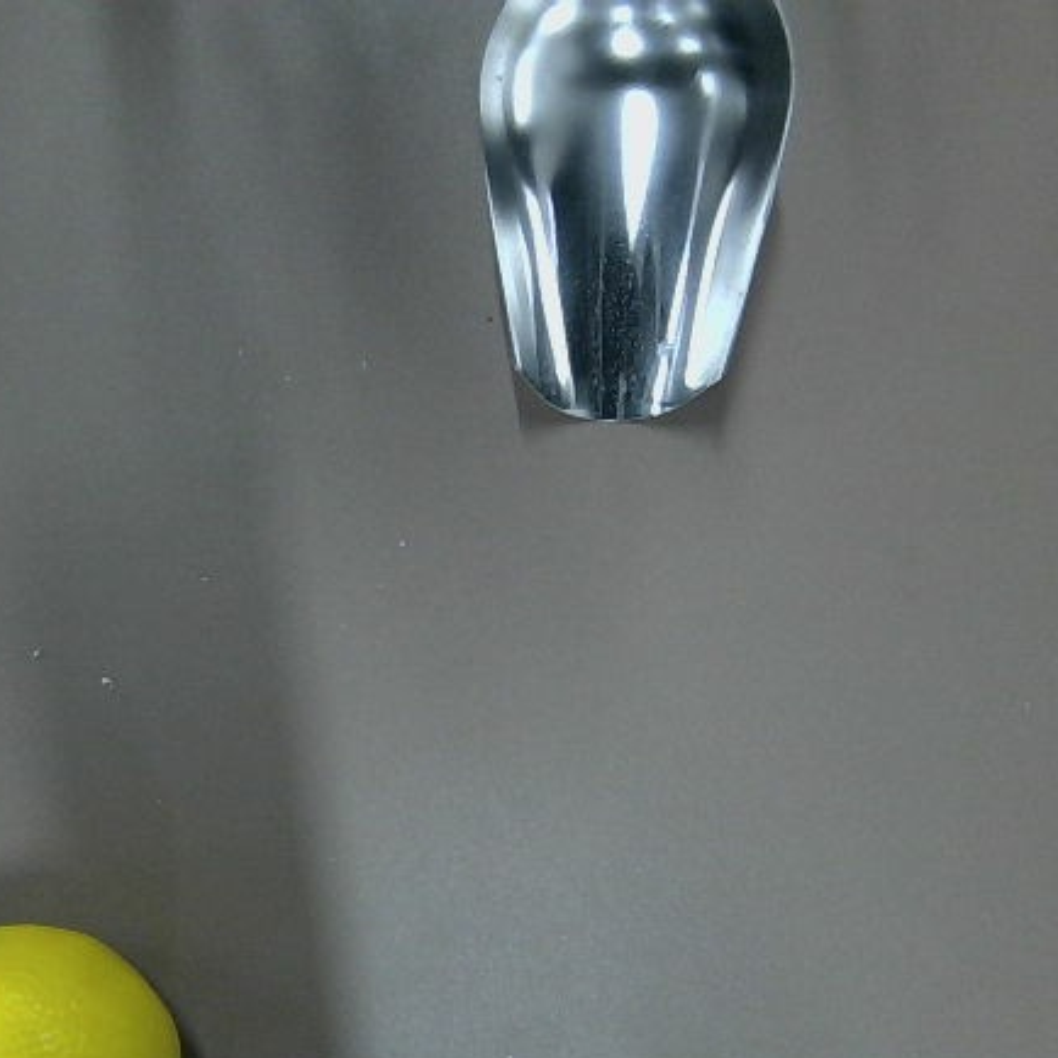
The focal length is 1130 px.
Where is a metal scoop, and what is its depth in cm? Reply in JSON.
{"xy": [637, 115], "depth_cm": 36.0}
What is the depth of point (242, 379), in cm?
39.2
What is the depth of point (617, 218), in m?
0.366
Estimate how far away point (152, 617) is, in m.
0.395
